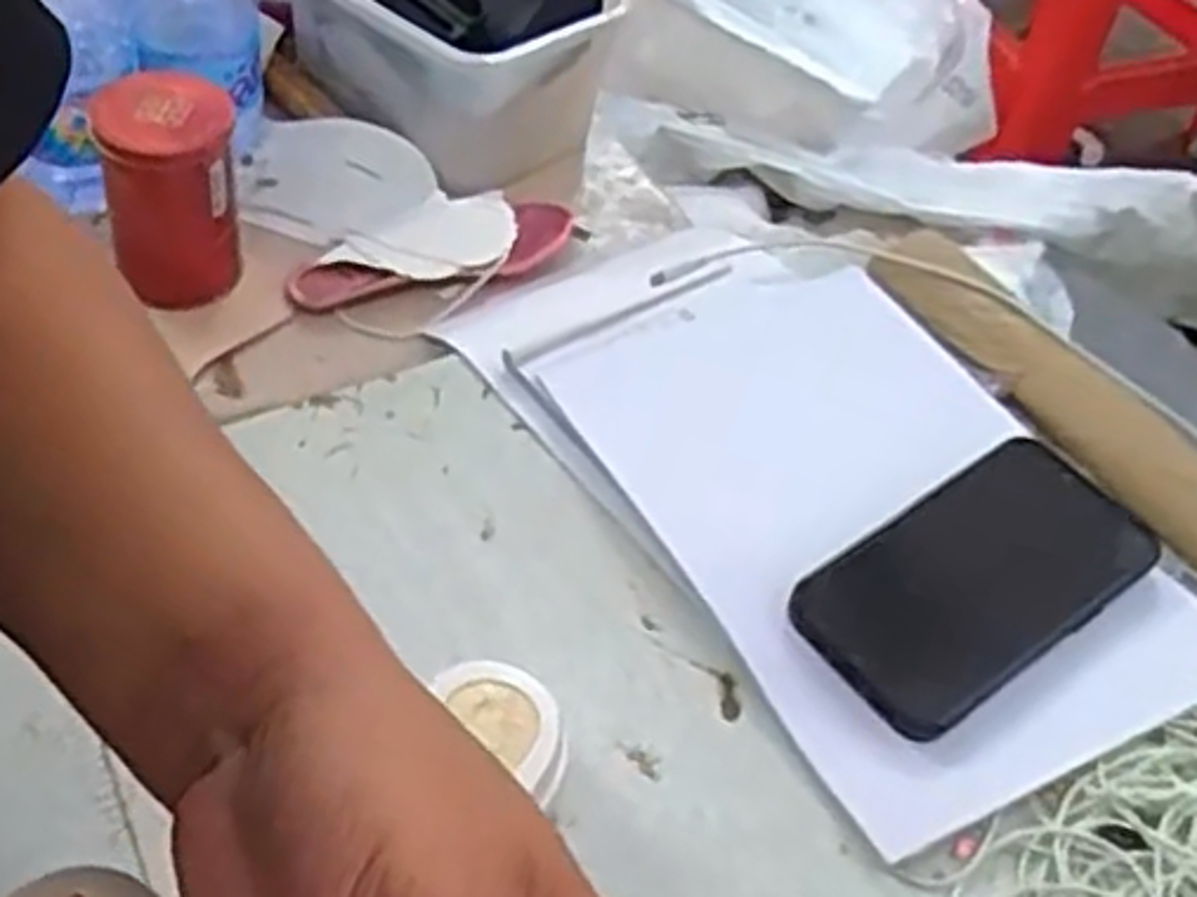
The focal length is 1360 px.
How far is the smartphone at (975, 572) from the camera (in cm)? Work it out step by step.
Edge pixels: (843, 680), (1095, 485)
True size across the line of sight ≈ 12.6 cm
Size in pixels = √((1095 − 843)² + (680 − 485)²) = 319 px
Depth = focal length × true size ÷ size in pixels = 1360 × 12.6 ÷ 319 = 53.7 cm
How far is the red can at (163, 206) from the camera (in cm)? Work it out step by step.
Edge pixels: (154, 71), (196, 309)
True size across the line of sight ≈ 12.2 cm
Size in pixels = √((196 − 154)² + (309 − 71)²) = 242 px
Depth = focal length × true size ÷ size in pixels = 1360 × 12.2 ÷ 242 = 68.6 cm
